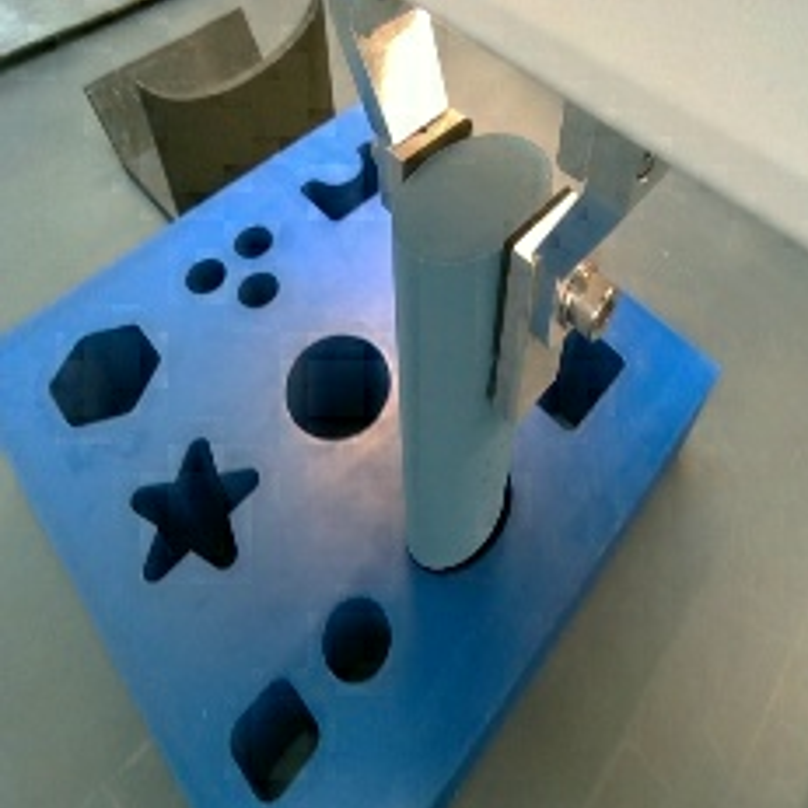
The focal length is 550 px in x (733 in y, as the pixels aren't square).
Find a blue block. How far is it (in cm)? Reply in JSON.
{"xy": [316, 694], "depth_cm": 17.1}
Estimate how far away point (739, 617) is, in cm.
23.9
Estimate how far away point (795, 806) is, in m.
0.206
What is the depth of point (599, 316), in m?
0.110
